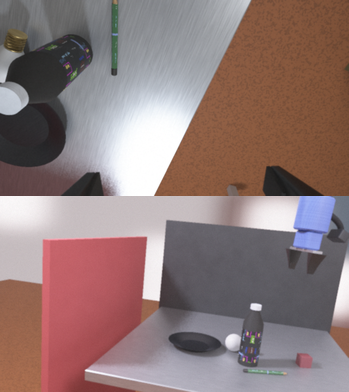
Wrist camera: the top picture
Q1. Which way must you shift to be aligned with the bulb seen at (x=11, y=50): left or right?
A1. It's left for the bulb seen at (x=11, y=50).

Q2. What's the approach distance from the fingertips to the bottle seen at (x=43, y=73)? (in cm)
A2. 16.8cm from the fingertips.

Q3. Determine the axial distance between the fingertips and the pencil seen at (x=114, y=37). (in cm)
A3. Roughly 29.7cm ahead of the tips.

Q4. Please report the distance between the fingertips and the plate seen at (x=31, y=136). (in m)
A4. Around 0.447m, I'd say.

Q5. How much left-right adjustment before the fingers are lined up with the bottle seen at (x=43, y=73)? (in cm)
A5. I'd say 14.2cm to the left.

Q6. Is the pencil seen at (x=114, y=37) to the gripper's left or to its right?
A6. Left, judging by the image.

